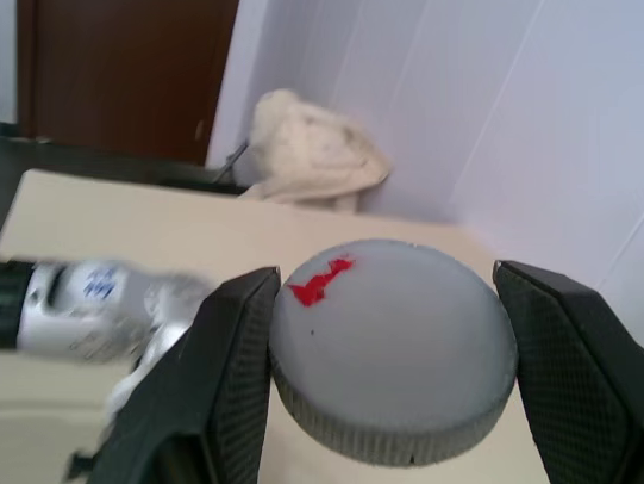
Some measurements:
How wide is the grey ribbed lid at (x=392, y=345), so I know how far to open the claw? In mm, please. about 45 mm
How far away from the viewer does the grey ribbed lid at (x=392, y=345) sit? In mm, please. about 87 mm
